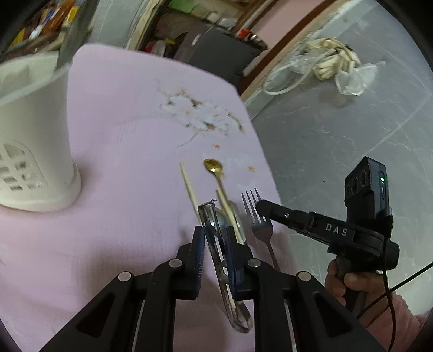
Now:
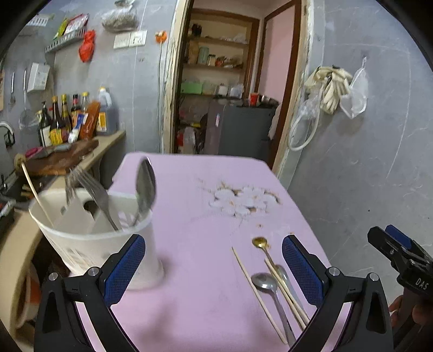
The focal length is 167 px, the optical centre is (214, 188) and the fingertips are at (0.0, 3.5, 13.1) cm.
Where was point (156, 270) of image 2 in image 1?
[69, 181]
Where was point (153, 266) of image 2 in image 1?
[62, 174]
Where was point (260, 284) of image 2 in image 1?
[207, 220]
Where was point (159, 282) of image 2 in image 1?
[71, 202]
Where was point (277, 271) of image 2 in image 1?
[229, 209]
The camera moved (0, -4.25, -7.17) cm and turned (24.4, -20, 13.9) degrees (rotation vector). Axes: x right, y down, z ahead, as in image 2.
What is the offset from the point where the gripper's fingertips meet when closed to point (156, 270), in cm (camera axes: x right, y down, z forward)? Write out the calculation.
In image 1: (69, 181)
Lens distortion: too large to triangulate
Estimated depth ≈ 20.1 cm
Right of the camera ≈ -7.9 cm
Down from the camera ≈ 11.3 cm
Offset = (right, down, depth) − fingertips = (-7.9, 11.3, 20.1) − (0.0, 3.5, 13.1) = (-7.9, 7.8, 7.0) cm
Would the fingertips close on that exact spot? no
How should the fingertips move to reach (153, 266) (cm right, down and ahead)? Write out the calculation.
In image 1: (62, 174)
Lens distortion: too large to triangulate
Estimated depth ≈ 18.9 cm
Right of the camera ≈ -7.9 cm
Down from the camera ≈ 10.1 cm
Offset = (right, down, depth) − fingertips = (-7.9, 10.1, 18.9) − (0.0, 3.5, 13.1) = (-7.9, 6.6, 5.8) cm
Would the fingertips close on that exact spot? no
